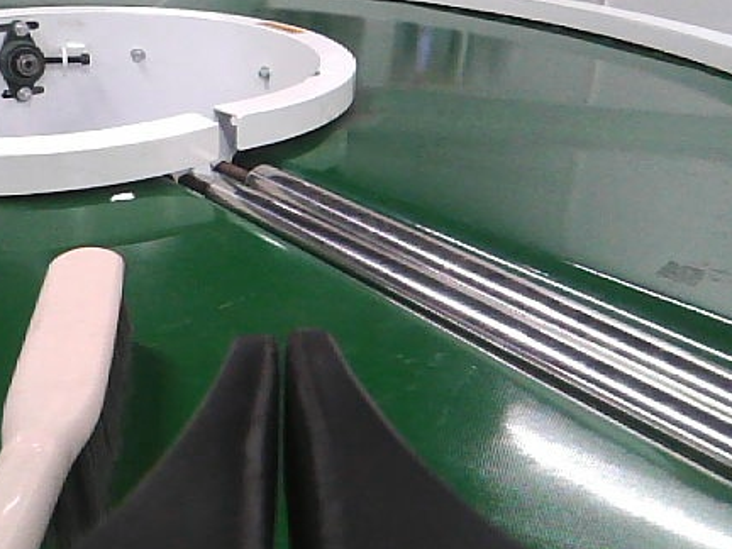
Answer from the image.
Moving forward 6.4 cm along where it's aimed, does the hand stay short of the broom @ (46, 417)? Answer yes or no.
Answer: Yes
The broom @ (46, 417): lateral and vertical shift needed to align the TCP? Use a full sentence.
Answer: The lateral and vertical move bringing the gripper in line with the broom @ (46, 417) is 8.1 cm left and 11.4 cm down.
